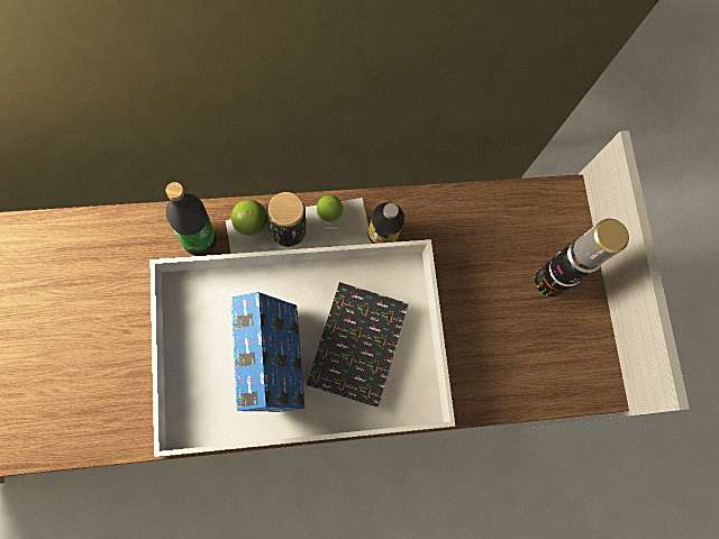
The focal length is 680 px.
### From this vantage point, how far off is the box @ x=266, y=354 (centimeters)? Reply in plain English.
Around 131 centimeters.

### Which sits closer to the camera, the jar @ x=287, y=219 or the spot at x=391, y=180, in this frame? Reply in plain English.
Going with the jar @ x=287, y=219.

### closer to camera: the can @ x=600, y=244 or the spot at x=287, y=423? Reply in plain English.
Should be the can @ x=600, y=244.

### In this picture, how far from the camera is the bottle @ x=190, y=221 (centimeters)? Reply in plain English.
It's roughly 133 centimeters from the lens.

